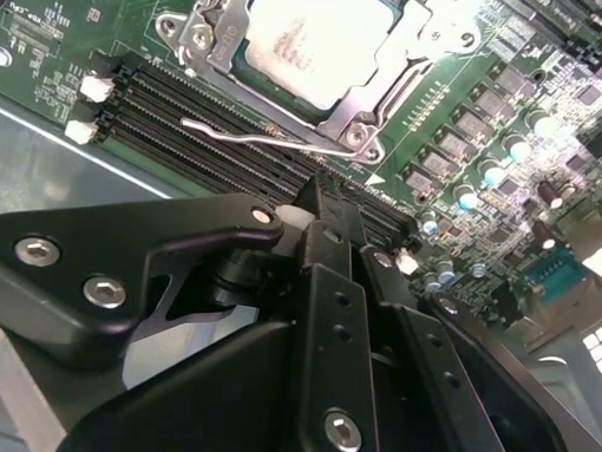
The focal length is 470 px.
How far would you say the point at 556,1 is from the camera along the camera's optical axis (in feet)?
0.522

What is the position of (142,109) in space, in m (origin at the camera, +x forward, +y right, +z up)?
(0.190, -0.065, 0.048)

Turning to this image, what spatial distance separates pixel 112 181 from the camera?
20.0 centimetres

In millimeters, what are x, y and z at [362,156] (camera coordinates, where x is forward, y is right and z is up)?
(197, 26, 29)

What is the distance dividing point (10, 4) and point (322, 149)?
12.9 centimetres

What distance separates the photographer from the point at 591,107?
182 mm

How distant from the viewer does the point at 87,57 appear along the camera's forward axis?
18.0cm

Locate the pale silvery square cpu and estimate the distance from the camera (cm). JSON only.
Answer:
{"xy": [315, 30], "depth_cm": 16.3}

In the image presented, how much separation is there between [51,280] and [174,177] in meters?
0.146

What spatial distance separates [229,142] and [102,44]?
60 millimetres

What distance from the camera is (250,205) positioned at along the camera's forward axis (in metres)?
0.112

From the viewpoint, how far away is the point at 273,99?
7.20 inches

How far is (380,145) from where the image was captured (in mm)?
195

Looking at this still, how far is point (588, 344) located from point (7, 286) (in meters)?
0.217

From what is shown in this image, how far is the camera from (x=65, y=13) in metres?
0.171

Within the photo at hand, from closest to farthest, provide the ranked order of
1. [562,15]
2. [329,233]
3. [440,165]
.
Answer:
[329,233] < [562,15] < [440,165]

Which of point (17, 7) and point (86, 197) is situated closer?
point (17, 7)

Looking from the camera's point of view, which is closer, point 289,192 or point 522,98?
point 522,98
